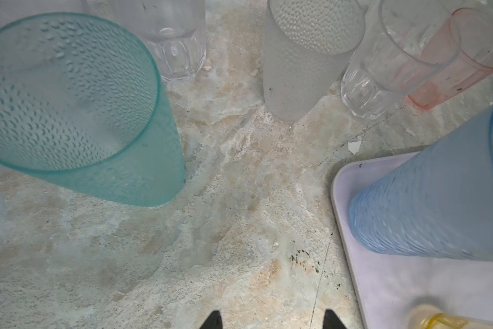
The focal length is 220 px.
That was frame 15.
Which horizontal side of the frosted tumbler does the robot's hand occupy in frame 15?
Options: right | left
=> left
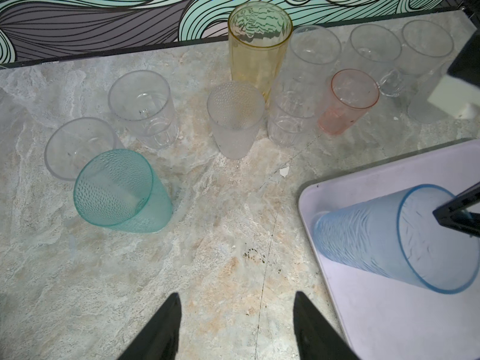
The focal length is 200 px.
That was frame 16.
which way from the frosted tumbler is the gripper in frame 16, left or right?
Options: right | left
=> left
